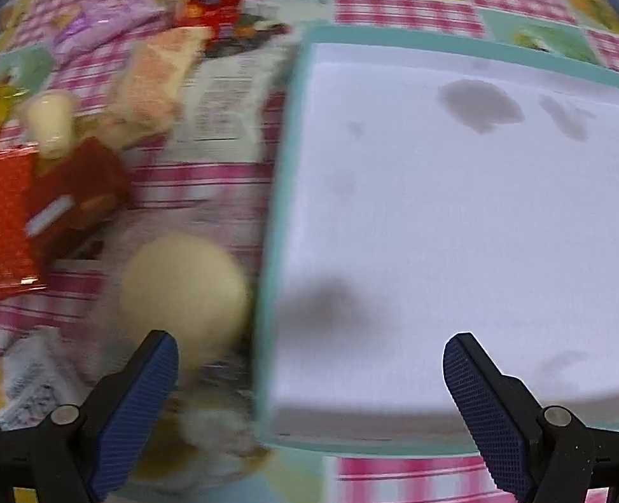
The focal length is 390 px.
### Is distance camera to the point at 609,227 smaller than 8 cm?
no

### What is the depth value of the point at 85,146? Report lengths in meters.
It's roughly 0.191 m from the lens.

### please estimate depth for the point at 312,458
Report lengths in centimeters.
15.6 cm from the camera.

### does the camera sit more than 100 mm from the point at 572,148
yes

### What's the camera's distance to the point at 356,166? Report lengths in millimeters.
Estimated at 208 mm.

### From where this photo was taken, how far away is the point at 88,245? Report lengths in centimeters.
20.0 cm, roughly.

